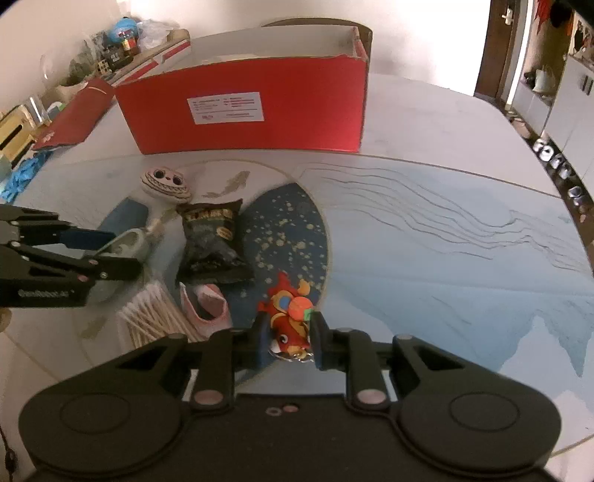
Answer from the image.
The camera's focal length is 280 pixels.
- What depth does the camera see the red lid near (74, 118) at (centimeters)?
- 40.3 cm.
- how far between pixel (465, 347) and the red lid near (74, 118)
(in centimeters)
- 73.3 cm.
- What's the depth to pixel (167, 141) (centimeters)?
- 29.4 cm.
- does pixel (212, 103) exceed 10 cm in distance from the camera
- Yes.
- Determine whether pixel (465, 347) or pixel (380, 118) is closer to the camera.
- Pixel (465, 347).
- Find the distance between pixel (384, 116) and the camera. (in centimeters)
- 32.2 cm.
